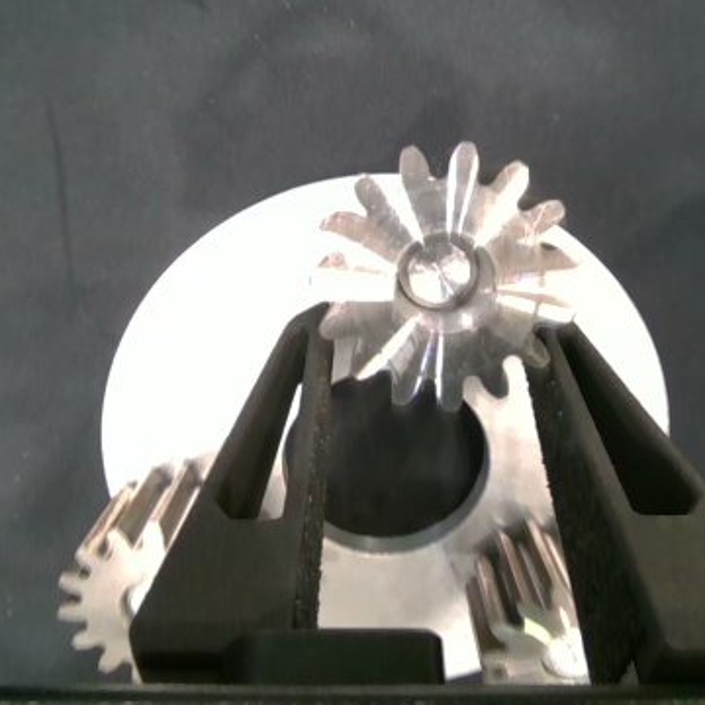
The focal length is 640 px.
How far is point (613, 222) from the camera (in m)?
0.146
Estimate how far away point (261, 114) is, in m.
0.139
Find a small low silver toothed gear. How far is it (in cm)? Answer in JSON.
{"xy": [433, 286], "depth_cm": 10.0}
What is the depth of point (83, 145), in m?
0.141
